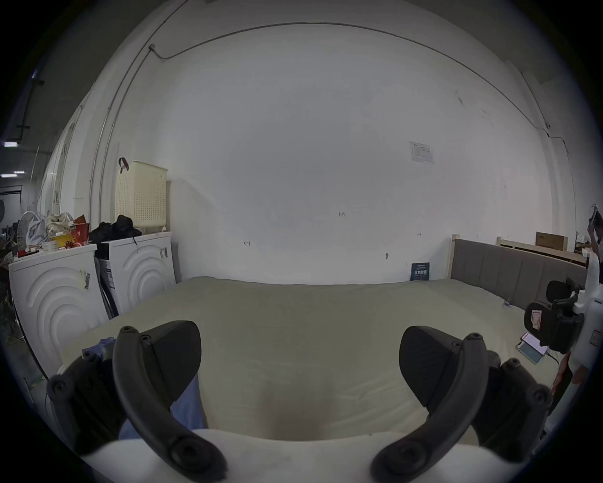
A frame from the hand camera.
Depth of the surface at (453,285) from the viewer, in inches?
roughly 35.0 in
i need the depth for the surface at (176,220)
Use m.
roughly 1.192 m
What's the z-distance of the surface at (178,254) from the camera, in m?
roughly 1.223 m
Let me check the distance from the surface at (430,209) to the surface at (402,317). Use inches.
roughly 35.4 in
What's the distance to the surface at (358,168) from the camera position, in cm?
roughly 109.8 cm
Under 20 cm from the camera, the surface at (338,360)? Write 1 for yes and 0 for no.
0
